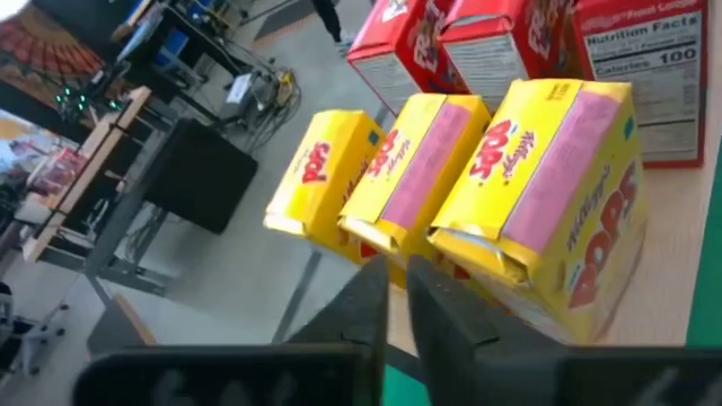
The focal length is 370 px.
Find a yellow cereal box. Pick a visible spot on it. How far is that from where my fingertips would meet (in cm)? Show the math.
Where the fingertips would meet: pixel (398, 270), depth: about 11.0 cm
Yellow cereal box: pixel (344, 137), depth: about 18.8 cm
Forward = object depth - fingertip depth = 18.8 - 11.0 = 7.8 cm
Right of the fingertips: about -2.0 cm
Down from the fingertips: about -5.5 cm
Straight-line distance = sqrt(forward^2 + right^2 + down^2) = sqrt(7.8^2 + (-2.0)^2 + (-5.5)^2) = 9.8 cm
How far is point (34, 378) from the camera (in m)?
3.262
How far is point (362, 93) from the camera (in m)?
2.243
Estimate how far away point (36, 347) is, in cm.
357.5
